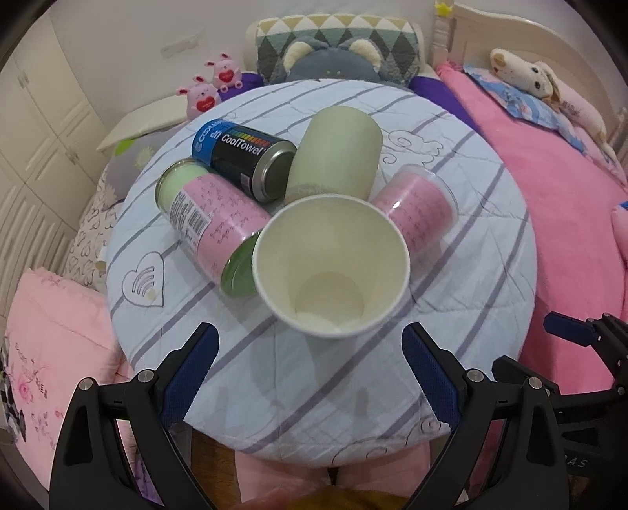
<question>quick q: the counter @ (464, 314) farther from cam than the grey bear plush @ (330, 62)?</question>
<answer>nope</answer>
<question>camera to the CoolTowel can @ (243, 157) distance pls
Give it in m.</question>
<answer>approx. 0.194 metres</answer>
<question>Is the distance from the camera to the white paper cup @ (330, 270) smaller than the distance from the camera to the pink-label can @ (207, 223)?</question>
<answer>nope</answer>
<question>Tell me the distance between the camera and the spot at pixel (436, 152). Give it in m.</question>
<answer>approx. 0.251 metres</answer>
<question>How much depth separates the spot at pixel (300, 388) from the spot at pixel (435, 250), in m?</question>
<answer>approx. 0.036 metres</answer>
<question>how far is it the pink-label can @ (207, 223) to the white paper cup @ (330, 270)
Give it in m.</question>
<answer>approx. 0.098 metres</answer>
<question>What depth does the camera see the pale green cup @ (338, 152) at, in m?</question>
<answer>approx. 0.173 metres</answer>
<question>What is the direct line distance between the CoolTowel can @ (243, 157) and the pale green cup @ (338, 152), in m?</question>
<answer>approx. 0.083 metres</answer>
